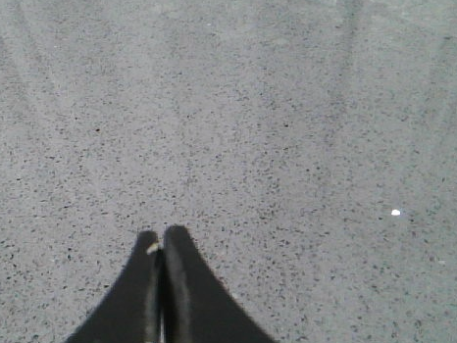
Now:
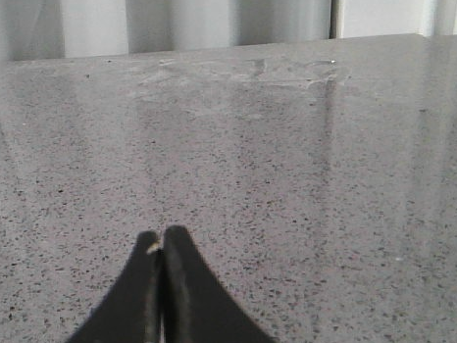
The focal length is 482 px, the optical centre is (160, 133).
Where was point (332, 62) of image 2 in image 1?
out of view
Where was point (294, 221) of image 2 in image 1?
[307, 170]
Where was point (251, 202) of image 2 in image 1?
[270, 148]
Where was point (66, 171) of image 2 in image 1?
[100, 106]
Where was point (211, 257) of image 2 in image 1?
[232, 205]
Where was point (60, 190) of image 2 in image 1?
[97, 129]
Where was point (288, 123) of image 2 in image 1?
[312, 52]
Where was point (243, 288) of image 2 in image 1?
[259, 237]
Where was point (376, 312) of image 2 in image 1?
[367, 264]
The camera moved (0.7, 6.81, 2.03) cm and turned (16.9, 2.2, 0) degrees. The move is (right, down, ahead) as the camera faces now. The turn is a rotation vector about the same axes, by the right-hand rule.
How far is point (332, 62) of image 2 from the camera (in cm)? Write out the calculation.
Match in image 1: out of view, so can't triangulate
Depth by eye ≈ 60.7 cm
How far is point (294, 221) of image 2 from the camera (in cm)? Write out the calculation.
Match in image 1: (307, 170)
Lens distortion: small
Corrected for the turn = (307, 170) rotated by (-16.9, -2.2, 0) degrees = (296, 320)
Shift in y = 320 − 221 = 99 px
Pixels from centre = 320 − 133 = 187 px
Depth = (focal length × move down − pixels from centre × move ahead) / shift = (482 × 6.81 − 187 × 2.03) / 99 = (3282.42 − 379.61) / 99 = 2902.81 / 99 = 29.3 cm
